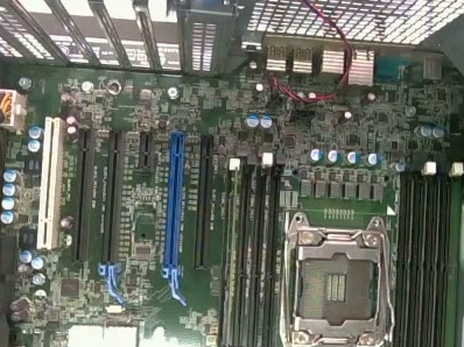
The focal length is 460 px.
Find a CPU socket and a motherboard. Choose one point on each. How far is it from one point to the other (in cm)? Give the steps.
CPU socket: at (336, 302), depth ≈ 32.0 cm
Motherboard: at (194, 216), depth ≈ 31.7 cm
Gap in the image plane ≈ 11.6 cm
Depth gap = 32.0 − 31.7 = 0.3 cm
Distance = √(gap in the image plane² + depth gap²) = √(11.6² + 0.3²) = 11.6 cm
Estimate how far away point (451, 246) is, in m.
0.328
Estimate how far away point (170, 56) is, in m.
0.284
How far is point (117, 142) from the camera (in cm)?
30.8
